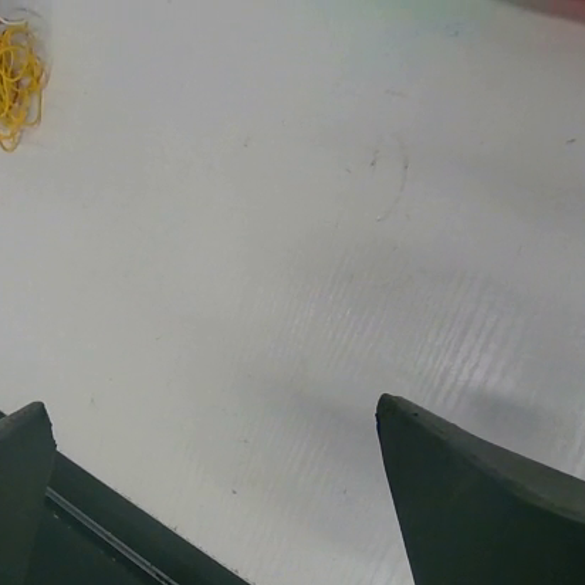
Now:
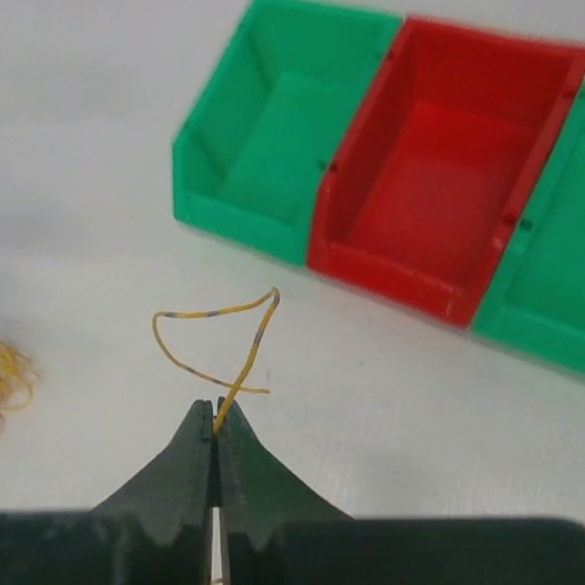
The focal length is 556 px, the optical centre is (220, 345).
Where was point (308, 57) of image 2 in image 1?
out of view
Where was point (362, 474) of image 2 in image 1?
[548, 322]
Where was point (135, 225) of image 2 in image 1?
out of view
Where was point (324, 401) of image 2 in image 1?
[497, 203]
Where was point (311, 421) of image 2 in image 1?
[471, 234]
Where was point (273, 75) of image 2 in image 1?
out of view
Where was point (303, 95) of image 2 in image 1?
out of view
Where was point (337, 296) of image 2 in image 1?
[545, 26]
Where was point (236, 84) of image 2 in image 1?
out of view
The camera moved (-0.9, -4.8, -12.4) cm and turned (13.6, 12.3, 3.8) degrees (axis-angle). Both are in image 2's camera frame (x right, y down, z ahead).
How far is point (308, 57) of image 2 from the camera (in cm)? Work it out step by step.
Match in image 1: out of view, so can't triangulate
Depth by eye ≈ 45.5 cm
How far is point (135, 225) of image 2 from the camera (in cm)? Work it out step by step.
Match in image 1: out of view, so can't triangulate
Depth by eye ≈ 49.7 cm
